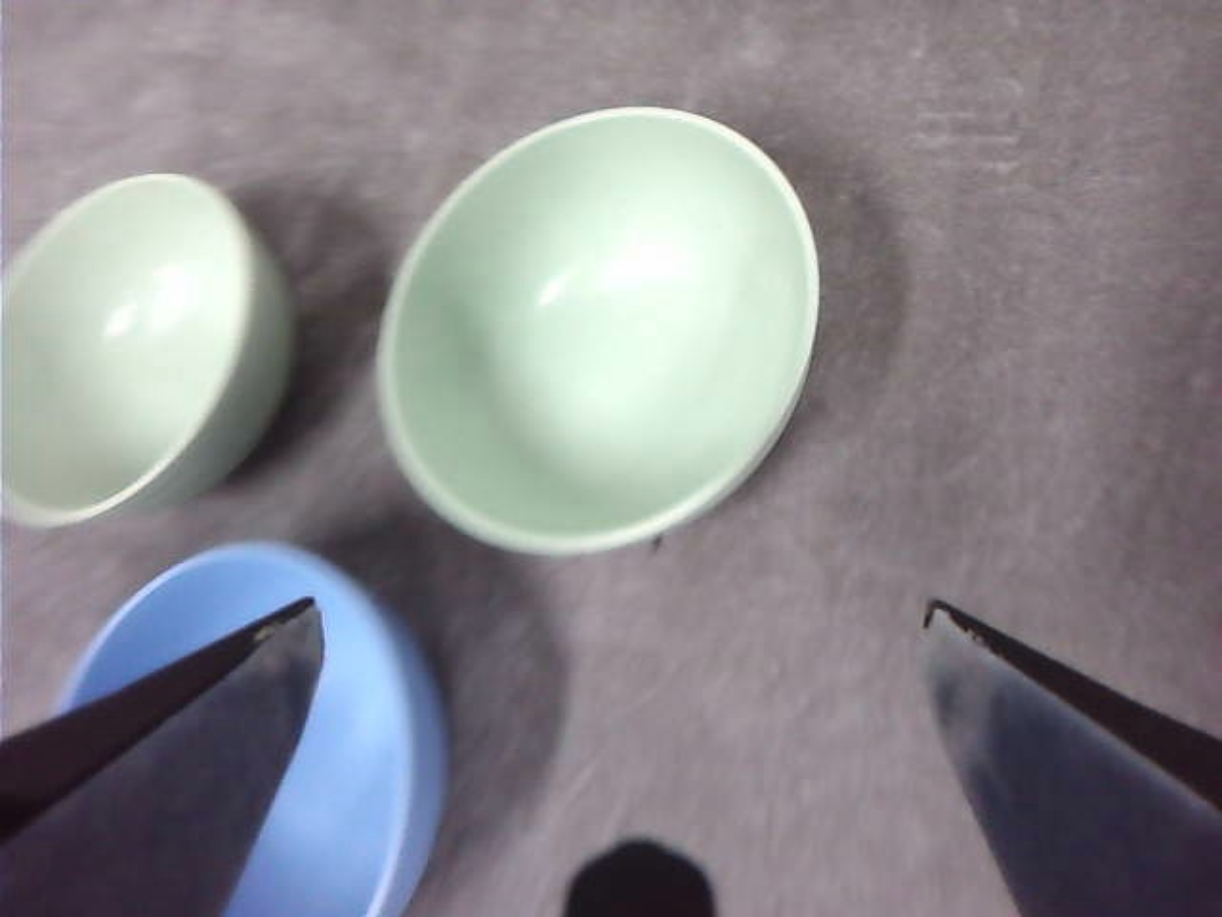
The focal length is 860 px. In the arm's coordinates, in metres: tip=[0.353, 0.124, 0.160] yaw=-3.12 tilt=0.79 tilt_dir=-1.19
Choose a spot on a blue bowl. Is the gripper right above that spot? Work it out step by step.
Blue bowl: at (350, 830)
Where the gripper would land: (791, 724)
Gap right in the picture ≈ -0.149 m
Gap up in the picture ≈ -0.033 m
Picture right, in the arm's axes = (cos(yaw), sin(yaw)) = (cos(-3.12), sin(-3.12)) = (-1.000, -0.022)
Picture up, in the arm's axes = (-sin(yaw), cos(yaw)) = (0.022, -1.000)
Move = gap right × picture right + gap up × picture up = -0.149 × (-1.000, -0.022) + (-0.033) × (0.022, -1.000) = (0.148, 0.036) m
Goal = tip + move = (0.353, 0.124) + (0.148, 0.036) = (0.501, 0.160) m
Length of the move = √(0.148² + 0.036²) = 0.152 m
Lined up (within 0.02 m)? 0.152 ≥ 0.02, so no
